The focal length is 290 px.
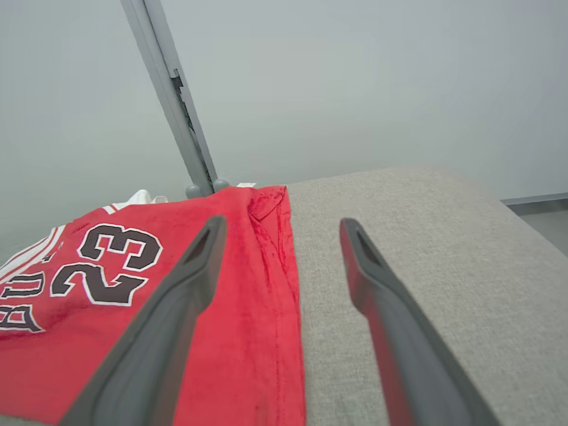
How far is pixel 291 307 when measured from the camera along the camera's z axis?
22.6 centimetres

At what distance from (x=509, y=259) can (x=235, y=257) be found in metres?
0.246

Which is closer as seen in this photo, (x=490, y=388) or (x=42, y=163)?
(x=490, y=388)

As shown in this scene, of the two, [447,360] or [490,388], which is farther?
[490,388]

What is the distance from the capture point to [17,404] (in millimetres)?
195

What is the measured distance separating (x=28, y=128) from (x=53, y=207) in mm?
215

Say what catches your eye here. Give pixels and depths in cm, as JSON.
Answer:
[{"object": "hem", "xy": [264, 331], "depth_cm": 21.3}]

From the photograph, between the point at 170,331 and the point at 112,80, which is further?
the point at 112,80

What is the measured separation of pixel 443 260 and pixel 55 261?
354 mm

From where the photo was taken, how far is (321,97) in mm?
603

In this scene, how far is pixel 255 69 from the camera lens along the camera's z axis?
1.873 ft

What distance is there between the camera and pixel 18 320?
0.233 m

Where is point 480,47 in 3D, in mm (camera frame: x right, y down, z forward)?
(382, -322, 539)

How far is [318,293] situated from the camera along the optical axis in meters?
0.243

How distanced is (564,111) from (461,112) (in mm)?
235

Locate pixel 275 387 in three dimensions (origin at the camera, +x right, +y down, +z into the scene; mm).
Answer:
(-5, 111, 184)

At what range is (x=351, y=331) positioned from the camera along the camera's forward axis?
0.213 metres

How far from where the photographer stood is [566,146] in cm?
65.4
